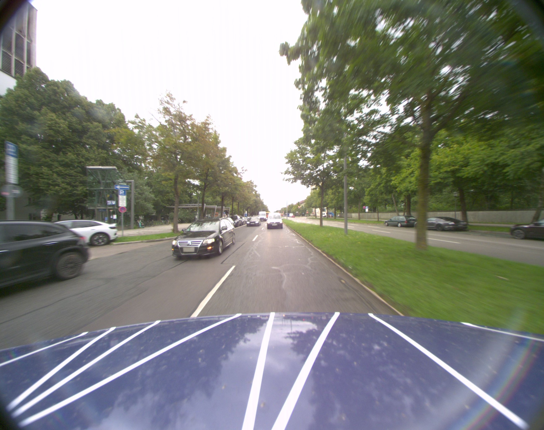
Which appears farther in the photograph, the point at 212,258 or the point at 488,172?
the point at 488,172

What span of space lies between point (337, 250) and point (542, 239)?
13583 millimetres

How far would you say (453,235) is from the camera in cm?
1498

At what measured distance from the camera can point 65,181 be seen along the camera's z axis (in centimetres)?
2173

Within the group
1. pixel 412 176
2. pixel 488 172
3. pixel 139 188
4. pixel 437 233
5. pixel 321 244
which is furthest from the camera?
pixel 139 188

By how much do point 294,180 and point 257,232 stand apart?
5887 mm

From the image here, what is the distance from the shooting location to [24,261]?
4.21 m

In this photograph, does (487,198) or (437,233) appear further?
(487,198)

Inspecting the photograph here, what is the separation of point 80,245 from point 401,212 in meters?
53.5

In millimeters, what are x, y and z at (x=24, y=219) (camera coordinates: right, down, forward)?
(-35905, 339, 27637)

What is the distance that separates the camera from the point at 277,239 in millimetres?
12943

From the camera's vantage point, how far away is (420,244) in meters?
5.47

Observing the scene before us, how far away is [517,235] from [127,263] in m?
22.0

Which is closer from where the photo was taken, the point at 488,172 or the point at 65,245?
the point at 65,245

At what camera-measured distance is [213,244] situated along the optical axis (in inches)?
282

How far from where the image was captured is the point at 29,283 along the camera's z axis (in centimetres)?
428

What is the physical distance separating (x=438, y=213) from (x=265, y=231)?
116 ft

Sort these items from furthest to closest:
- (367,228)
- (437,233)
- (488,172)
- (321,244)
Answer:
(367,228) > (437,233) > (488,172) > (321,244)

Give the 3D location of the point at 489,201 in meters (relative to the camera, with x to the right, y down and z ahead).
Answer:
(31.59, -2.20, 27.81)

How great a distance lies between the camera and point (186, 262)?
7.09 metres

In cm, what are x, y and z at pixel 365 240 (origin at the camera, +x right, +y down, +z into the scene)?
(468, 119, 967)

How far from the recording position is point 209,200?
61.0m

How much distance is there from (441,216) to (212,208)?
51.7m
